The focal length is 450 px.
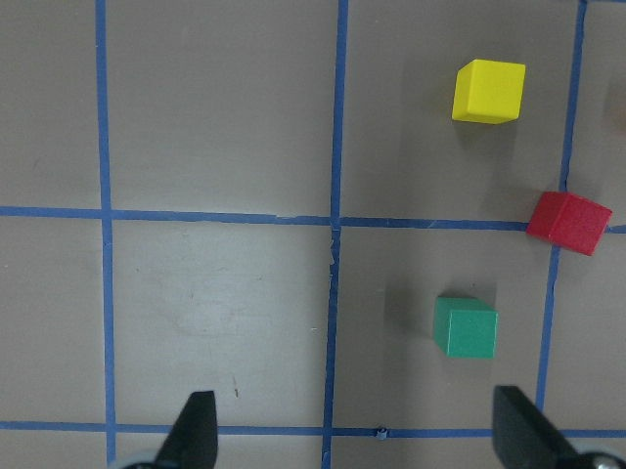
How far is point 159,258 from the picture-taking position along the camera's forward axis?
0.484 meters

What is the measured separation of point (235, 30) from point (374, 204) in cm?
22.7

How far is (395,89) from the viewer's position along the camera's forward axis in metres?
0.468

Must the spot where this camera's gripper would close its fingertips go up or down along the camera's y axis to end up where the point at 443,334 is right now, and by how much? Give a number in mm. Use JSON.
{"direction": "down", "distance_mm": 46}

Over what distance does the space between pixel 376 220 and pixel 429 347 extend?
0.156 metres

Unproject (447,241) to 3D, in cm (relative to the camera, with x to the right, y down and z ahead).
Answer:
(14.1, 0.9, 49.1)

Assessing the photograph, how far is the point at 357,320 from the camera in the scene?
500mm

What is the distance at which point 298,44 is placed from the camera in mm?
459

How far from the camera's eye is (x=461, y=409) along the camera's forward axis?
20.34 inches

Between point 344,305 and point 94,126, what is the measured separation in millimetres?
322

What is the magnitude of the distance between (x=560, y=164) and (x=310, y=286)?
29.9 centimetres

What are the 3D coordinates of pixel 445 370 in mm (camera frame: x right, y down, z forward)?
(145, 155, 510)

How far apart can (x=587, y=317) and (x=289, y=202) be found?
1.174ft

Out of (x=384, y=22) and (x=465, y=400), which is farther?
(x=465, y=400)

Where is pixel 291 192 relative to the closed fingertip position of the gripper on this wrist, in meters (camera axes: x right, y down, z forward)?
(-0.039, -0.102, 0.319)

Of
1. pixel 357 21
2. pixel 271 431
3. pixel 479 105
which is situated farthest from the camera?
pixel 271 431

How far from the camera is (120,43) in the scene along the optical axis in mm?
454

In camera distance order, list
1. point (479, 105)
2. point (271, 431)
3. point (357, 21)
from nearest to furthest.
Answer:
point (479, 105) → point (357, 21) → point (271, 431)

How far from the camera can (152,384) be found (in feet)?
1.647

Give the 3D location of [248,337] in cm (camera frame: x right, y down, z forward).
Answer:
(-7.5, 11.5, 49.8)

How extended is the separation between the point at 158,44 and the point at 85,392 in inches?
15.07

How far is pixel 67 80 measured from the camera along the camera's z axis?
457 mm

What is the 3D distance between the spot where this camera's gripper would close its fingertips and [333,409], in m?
0.379

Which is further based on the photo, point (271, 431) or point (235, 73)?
point (271, 431)

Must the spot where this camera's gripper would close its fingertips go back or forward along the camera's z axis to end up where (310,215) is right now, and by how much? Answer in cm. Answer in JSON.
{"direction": "forward", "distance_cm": 32.2}

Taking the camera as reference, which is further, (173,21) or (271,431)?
(271,431)

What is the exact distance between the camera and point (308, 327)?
1.637ft
